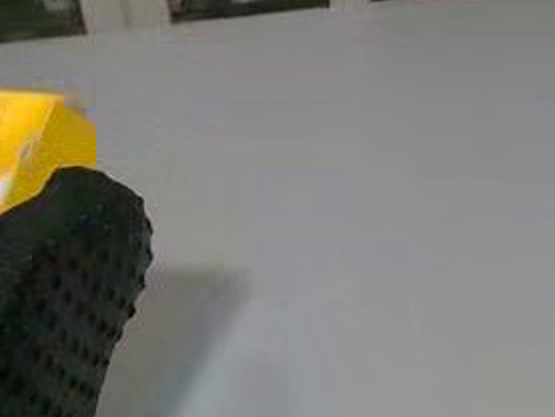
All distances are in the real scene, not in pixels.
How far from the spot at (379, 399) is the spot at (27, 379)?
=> About 19.7 centimetres
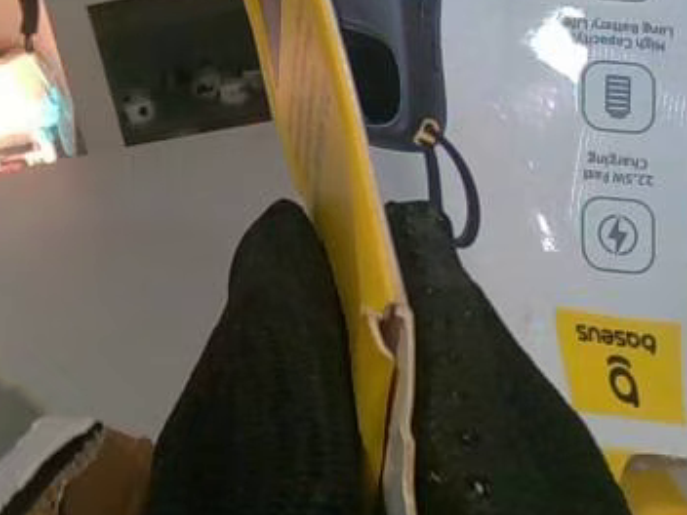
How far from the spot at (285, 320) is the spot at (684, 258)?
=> About 7.3 centimetres
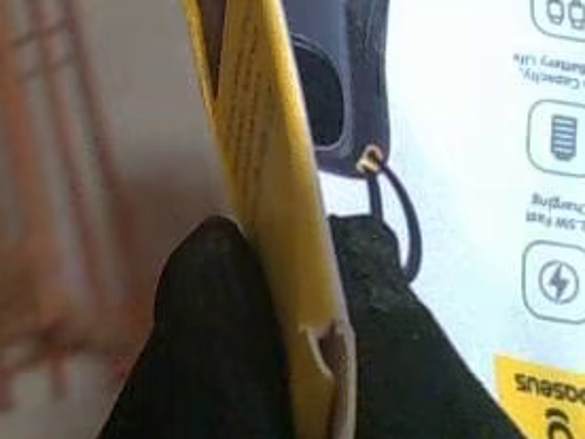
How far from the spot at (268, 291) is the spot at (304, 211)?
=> About 1.2 centimetres
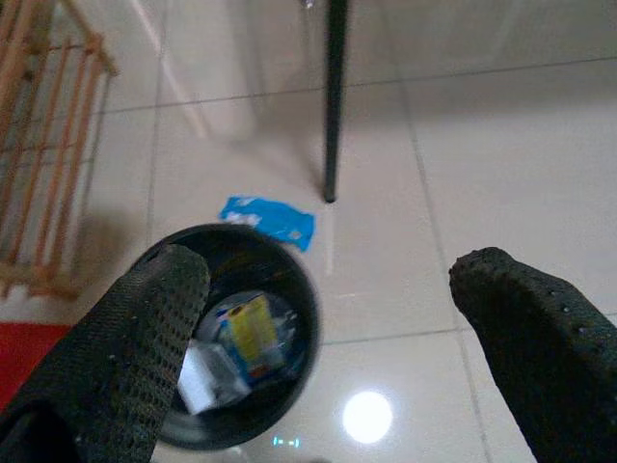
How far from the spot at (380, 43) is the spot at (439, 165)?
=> About 32.8 centimetres
